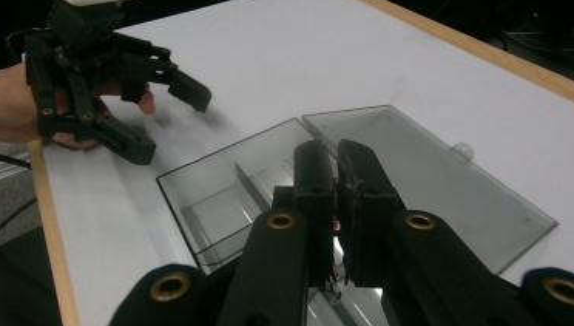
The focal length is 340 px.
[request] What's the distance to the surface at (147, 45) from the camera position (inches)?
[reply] It's roughly 12.2 inches from the lens.
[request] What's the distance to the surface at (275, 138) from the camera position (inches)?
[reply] It's roughly 11.2 inches from the lens.
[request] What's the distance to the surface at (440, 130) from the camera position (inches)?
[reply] It's roughly 13.3 inches from the lens.
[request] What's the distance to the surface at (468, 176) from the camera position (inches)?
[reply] It's roughly 11.6 inches from the lens.
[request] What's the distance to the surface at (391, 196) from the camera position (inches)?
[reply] It's roughly 2.9 inches from the lens.
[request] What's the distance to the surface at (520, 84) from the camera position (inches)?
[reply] It's roughly 15.2 inches from the lens.
